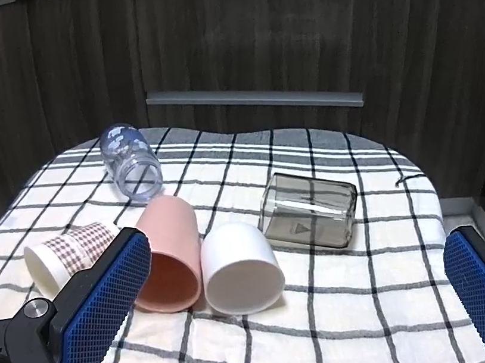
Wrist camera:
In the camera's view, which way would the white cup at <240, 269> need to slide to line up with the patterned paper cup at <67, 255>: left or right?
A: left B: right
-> A
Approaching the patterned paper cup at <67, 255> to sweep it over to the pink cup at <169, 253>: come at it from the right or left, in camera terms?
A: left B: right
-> A
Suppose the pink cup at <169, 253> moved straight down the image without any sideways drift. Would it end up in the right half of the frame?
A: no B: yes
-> A
